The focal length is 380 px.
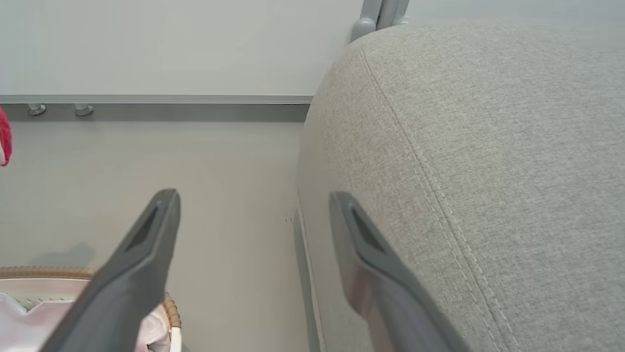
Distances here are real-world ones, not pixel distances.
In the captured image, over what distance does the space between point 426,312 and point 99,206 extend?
61.3cm

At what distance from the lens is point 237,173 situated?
0.662m

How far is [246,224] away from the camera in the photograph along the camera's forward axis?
587 mm

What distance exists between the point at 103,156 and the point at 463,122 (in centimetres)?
61.1

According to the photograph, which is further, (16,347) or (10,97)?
(10,97)

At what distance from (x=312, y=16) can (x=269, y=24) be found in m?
0.071

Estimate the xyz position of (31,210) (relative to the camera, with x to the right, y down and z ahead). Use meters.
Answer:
(-0.456, 0.058, 0.539)

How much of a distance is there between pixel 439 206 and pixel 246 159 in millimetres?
489

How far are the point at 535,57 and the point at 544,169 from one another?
134 millimetres

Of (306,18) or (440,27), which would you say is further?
(306,18)

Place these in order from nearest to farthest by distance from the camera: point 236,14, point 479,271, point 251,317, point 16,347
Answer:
1. point 479,271
2. point 16,347
3. point 251,317
4. point 236,14

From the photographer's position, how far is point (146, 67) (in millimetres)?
635

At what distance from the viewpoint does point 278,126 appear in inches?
30.31

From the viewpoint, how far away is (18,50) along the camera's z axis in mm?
565

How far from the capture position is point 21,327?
1.173ft

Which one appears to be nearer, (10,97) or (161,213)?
(161,213)

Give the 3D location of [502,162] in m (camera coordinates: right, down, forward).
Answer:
(0.114, -0.009, 0.253)

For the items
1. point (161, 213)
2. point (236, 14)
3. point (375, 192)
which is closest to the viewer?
point (161, 213)

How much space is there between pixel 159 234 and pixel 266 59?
62.3cm

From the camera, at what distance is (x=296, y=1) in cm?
60.8

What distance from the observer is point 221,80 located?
68.3 cm

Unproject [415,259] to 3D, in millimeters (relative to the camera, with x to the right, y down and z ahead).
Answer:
(61, 50, 241)

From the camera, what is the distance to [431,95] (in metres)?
0.307
